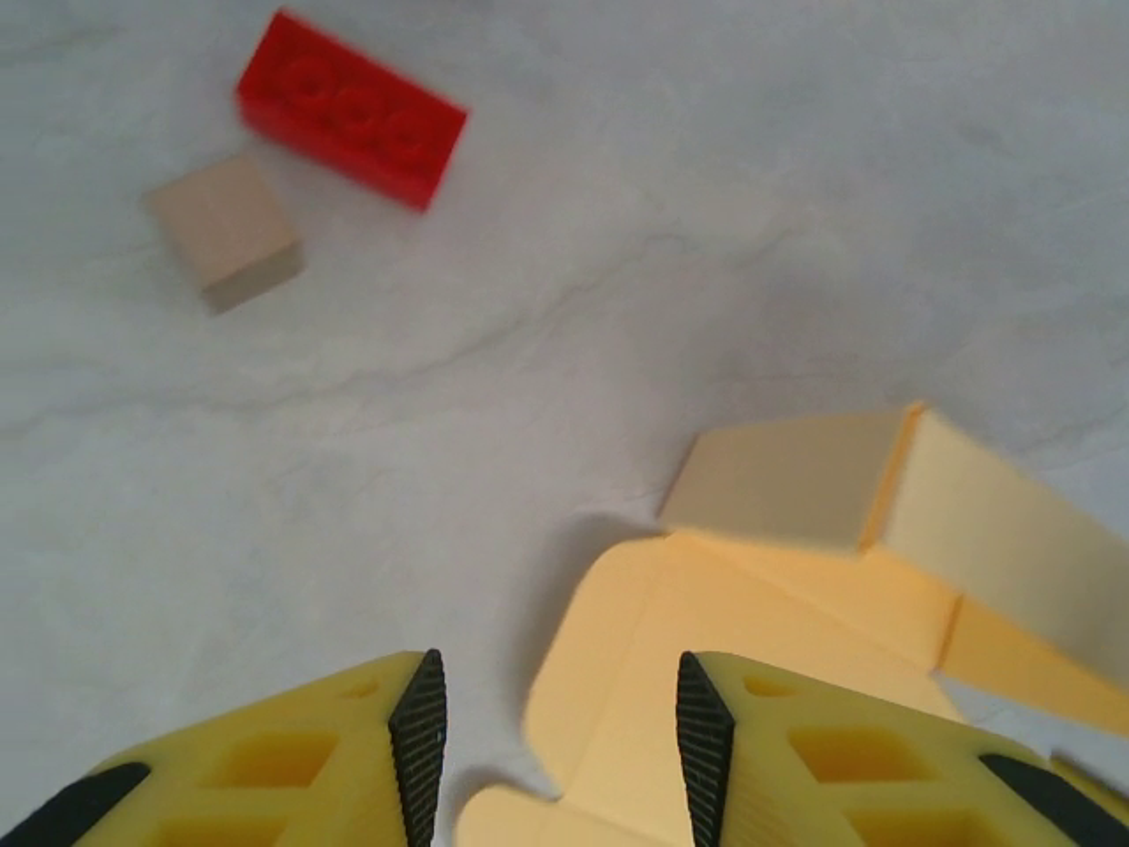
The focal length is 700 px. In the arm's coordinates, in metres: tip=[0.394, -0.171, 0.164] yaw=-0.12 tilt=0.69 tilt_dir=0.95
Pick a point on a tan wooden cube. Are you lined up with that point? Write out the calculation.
Tan wooden cube: at (224, 221)
Going straight down, the gripper lands at: (395, 591)
Offset right in the picture ≈ -0.054 m
Offset up in the picture ≈ 0.105 m
Picture right, in the arm's axes = (cos(yaw), sin(yaw)) = (cos(-0.12), sin(-0.12)) = (0.993, -0.120)
Picture up, in the arm's axes = (-sin(yaw), cos(yaw)) = (0.120, 0.993)
Move = offset right × picture right + offset up × picture up = -0.054 × (0.993, -0.120) + 0.105 × (0.120, 0.993) = (-0.041, 0.111) m
Goal = tip + move = (0.394, -0.171) + (-0.041, 0.111) = (0.353, -0.060) m
Length of the move = √((-0.041)² + 0.111²) = 0.118 m
Lined up (within 0.02 m)? 0.118 ≥ 0.02, so no
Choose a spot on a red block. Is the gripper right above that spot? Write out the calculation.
Red block: at (314, 96)
Going straight down, the gripper lands at: (395, 591)
Offset right in the picture ≈ -0.032 m
Offset up in the picture ≈ 0.151 m
Picture right, in the arm's axes = (cos(yaw), sin(yaw)) = (cos(-0.12), sin(-0.12)) = (0.993, -0.120)
Picture up, in the arm's axes = (-sin(yaw), cos(yaw)) = (0.120, 0.993)
Move = offset right × picture right + offset up × picture up = -0.032 × (0.993, -0.120) + 0.151 × (0.120, 0.993) = (-0.014, 0.154) m
Goal = tip + move = (0.394, -0.171) + (-0.014, 0.154) = (0.380, -0.017) m
Length of the move = √((-0.014)² + 0.154²) = 0.155 m
Lined up (within 0.02 m)? 0.155 ≥ 0.02, so no
